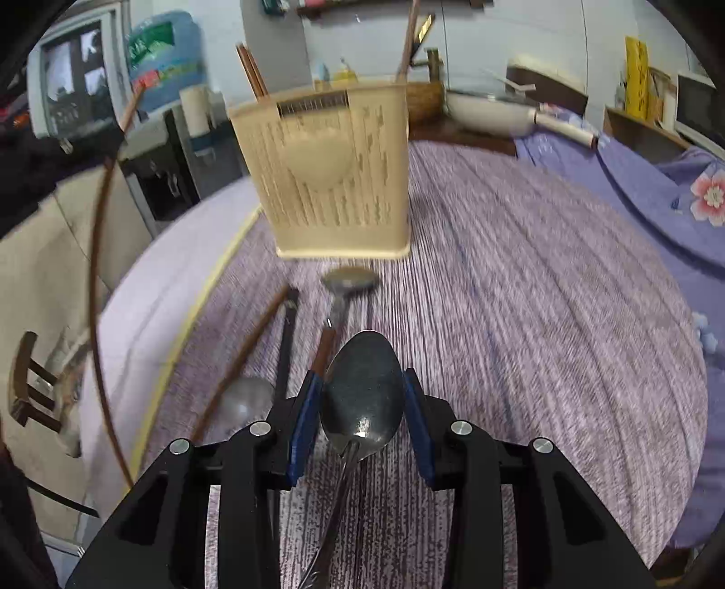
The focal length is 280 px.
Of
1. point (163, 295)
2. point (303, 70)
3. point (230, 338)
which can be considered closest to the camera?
point (230, 338)

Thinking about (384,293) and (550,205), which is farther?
(550,205)

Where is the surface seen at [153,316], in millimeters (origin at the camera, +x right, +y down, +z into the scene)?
(-224, 12, 238)

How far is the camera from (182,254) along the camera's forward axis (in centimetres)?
31.7

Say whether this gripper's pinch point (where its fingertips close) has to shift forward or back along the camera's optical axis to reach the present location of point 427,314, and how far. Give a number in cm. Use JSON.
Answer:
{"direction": "forward", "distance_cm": 7.2}

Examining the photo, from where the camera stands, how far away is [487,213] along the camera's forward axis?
29.6 cm

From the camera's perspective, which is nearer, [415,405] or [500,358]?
[415,405]

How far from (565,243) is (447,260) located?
0.152m

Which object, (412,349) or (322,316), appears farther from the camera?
(322,316)

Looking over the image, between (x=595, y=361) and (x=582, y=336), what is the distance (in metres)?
0.023

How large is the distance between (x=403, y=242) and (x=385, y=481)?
0.193m

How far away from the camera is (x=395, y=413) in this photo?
0.107 m

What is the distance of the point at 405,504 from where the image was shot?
11.4 cm

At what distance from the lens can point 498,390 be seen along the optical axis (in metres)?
0.151

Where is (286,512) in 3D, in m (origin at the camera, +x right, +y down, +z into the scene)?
(-0.041, 0.111, 0.115)

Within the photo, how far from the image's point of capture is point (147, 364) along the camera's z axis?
19.5 cm

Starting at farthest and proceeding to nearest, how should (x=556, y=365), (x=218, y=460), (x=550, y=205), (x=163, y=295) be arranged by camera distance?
(x=550, y=205) → (x=163, y=295) → (x=556, y=365) → (x=218, y=460)

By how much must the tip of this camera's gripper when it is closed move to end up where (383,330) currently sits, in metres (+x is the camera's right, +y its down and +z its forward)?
(0.014, -0.019, 0.067)

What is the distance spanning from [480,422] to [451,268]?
0.449 feet

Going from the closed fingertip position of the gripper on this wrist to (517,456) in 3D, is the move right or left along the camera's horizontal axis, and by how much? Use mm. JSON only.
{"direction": "right", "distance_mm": 45}

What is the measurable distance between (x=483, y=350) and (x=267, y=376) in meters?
0.147

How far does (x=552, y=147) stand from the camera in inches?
19.85

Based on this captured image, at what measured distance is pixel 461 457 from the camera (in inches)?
2.61

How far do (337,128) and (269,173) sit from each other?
0.072 metres

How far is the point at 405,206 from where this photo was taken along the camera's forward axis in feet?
0.717

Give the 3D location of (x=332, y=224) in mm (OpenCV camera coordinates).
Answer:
(-26, -70, 235)

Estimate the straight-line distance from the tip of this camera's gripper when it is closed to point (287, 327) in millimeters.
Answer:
98
